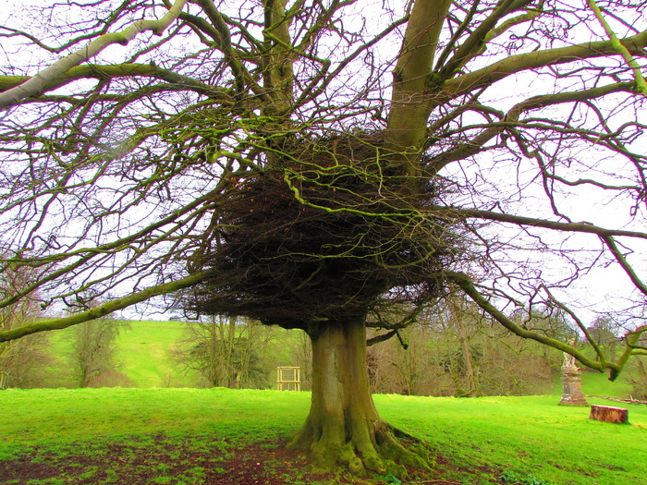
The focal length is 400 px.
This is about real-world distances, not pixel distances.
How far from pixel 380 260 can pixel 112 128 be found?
313 cm

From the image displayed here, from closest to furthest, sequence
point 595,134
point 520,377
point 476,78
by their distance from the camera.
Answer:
point 595,134 < point 476,78 < point 520,377

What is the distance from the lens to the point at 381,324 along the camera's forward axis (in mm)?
6148

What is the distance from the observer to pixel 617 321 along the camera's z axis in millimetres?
4223

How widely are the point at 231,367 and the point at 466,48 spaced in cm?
2267

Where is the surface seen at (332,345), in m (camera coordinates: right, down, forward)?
(0.13, 1.55, 5.93)

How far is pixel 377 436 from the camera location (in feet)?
18.4

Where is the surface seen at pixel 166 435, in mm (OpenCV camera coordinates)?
(-2558, 3154, 6457)

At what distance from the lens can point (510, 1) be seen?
3771 millimetres

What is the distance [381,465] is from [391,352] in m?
20.4

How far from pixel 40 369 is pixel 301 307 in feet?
74.8

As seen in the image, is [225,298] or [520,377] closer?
[225,298]

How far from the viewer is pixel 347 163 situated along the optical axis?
14.5 feet

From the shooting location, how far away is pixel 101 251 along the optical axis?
14.3 feet

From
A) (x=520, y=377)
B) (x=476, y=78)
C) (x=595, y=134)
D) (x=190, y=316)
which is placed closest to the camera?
(x=595, y=134)

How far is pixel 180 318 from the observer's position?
6.69 m

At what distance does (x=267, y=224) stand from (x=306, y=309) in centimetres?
141

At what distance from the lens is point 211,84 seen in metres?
5.13

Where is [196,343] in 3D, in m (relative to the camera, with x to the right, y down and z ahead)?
(-7.78, 6.17, 24.20)

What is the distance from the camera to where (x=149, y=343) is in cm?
3500

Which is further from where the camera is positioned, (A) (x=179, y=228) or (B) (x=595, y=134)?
(A) (x=179, y=228)

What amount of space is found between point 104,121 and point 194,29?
7.70 feet

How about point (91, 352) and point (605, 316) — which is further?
point (91, 352)
